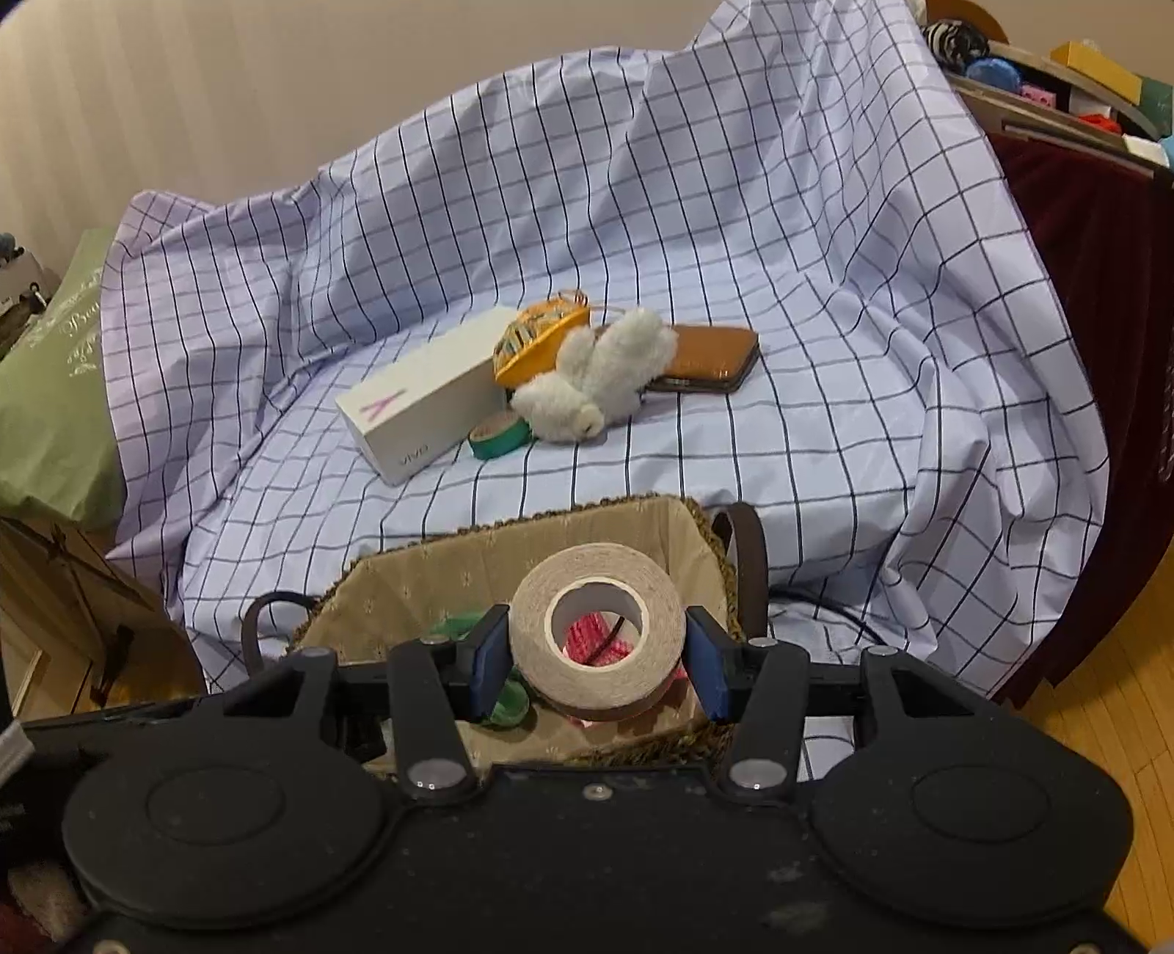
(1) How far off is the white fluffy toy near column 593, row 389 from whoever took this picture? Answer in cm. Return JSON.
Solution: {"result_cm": 34.6}
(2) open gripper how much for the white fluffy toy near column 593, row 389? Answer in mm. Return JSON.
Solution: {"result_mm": 68}
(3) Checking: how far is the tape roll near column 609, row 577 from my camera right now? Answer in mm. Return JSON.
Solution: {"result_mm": 133}
